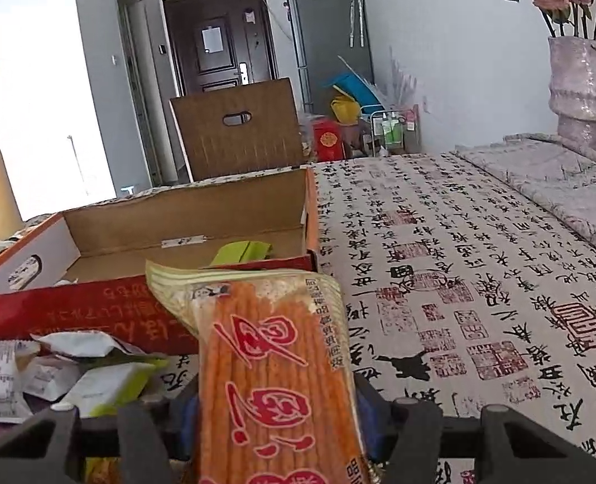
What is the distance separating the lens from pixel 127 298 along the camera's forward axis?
0.875ft

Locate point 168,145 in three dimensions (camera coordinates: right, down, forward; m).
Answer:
(-1.327, -1.017, 4.086)

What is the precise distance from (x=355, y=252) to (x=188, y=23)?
489.1 centimetres

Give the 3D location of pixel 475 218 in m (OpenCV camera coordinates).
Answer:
(0.207, -0.031, 0.456)

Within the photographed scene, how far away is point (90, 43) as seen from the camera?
2508 mm

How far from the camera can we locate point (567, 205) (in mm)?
432

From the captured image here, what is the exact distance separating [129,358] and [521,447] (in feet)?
0.810

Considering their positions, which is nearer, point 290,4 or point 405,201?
point 405,201

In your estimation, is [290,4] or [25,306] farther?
[290,4]

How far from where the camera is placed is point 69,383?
0.759 feet

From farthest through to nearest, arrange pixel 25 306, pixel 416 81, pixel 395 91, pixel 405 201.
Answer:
pixel 395 91 → pixel 416 81 → pixel 405 201 → pixel 25 306

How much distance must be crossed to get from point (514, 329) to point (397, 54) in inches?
92.10

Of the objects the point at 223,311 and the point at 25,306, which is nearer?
the point at 223,311

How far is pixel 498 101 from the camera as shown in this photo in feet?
3.856

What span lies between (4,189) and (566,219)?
0.936 m

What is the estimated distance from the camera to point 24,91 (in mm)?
2438

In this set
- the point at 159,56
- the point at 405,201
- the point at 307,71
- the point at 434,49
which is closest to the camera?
the point at 405,201

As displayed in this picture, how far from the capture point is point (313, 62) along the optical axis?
2.972 m

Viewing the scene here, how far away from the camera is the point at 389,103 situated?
2.527 m

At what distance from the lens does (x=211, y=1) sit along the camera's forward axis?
4227 millimetres

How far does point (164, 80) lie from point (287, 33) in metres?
1.501

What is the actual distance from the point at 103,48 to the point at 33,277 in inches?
120.26

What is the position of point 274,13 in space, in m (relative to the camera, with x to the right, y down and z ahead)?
(-0.240, -2.677, 4.303)
